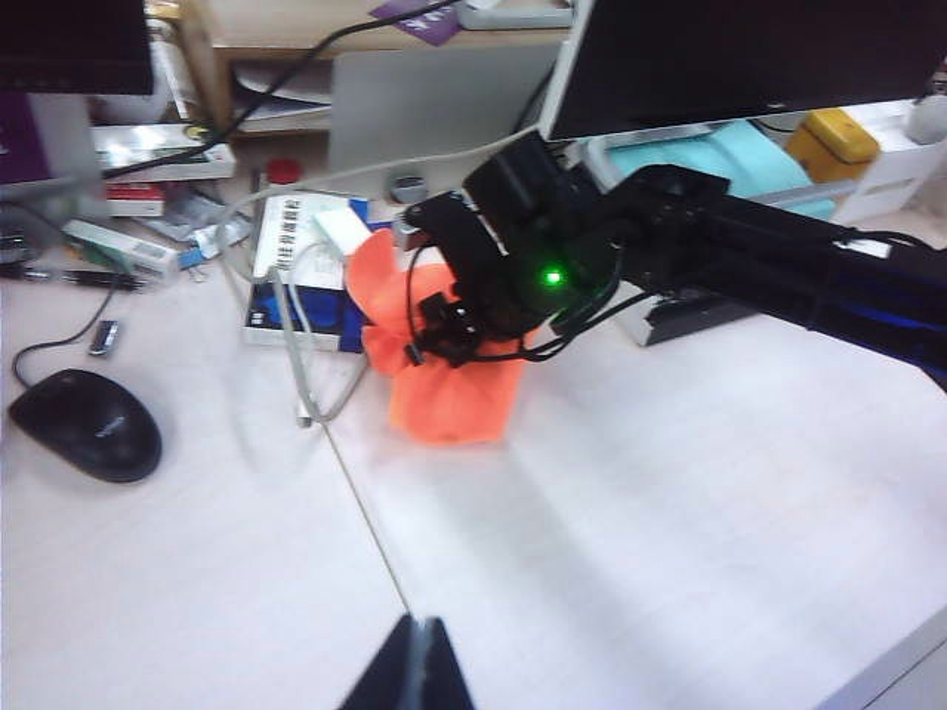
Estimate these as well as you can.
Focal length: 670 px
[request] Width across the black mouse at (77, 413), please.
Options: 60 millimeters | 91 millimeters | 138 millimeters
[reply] 60 millimeters
